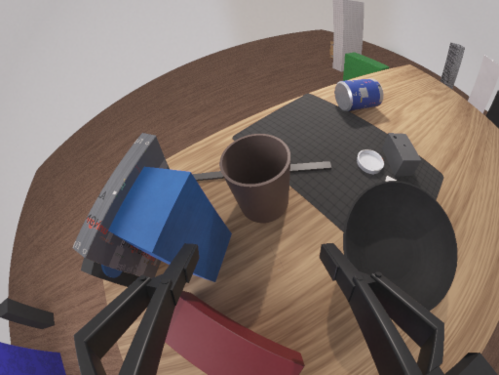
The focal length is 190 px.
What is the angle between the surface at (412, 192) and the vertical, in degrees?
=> 25°.
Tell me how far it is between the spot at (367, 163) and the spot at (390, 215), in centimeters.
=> 11.1cm.
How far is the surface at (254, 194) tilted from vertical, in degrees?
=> 2°.
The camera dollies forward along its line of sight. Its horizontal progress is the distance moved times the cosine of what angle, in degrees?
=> 54°.
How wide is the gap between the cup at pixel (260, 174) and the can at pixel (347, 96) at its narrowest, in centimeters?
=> 25.1cm.
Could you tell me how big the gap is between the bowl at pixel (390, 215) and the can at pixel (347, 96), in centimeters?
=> 22.3cm.
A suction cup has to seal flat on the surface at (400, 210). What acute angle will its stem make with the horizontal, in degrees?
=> 50°.
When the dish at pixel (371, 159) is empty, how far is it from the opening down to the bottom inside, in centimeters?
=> 0.7cm.
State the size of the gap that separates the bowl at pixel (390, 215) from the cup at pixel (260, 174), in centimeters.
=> 8.4cm.
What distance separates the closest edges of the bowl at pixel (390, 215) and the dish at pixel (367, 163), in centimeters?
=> 6.4cm.
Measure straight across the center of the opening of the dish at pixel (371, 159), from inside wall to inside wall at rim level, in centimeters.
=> 4.8cm.
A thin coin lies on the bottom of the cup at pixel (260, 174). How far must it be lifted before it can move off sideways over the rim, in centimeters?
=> 9.9cm.
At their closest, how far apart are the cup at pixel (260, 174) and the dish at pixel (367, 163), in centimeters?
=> 14.5cm.
